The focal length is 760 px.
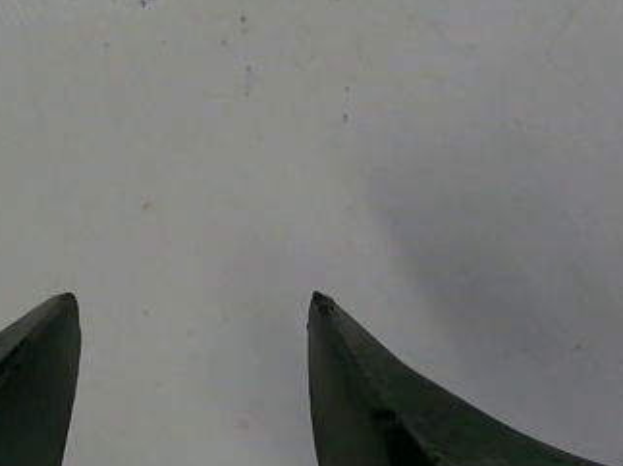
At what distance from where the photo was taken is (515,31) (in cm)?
24.3

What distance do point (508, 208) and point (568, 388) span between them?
0.240ft

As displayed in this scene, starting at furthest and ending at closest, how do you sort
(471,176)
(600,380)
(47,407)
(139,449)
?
(139,449)
(600,380)
(471,176)
(47,407)

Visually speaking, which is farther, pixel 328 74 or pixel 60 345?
pixel 328 74

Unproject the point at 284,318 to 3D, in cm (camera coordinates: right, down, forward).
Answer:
(-1.1, 3.2, 29.0)

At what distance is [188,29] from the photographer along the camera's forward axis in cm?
25.3

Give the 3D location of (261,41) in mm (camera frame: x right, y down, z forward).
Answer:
(-17, -64, 252)

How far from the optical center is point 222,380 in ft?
1.00

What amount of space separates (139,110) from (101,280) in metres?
0.07

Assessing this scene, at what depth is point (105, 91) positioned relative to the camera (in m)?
0.26

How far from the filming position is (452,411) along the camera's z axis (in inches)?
3.68

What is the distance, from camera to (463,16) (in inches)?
9.56

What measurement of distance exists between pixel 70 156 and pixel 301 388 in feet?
0.41

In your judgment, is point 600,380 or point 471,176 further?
point 600,380

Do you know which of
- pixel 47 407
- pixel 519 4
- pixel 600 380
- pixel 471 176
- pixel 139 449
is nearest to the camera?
pixel 47 407

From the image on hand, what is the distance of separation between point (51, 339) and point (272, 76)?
15.5 centimetres

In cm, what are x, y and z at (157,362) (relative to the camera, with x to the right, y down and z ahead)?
(-6.3, 5.3, 30.4)

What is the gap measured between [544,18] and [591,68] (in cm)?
2.1

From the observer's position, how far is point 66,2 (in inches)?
9.98

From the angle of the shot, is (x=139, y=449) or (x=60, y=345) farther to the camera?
(x=139, y=449)

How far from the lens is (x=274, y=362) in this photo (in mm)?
298

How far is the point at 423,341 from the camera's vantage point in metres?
0.29

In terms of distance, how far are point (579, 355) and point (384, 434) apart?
0.22 meters
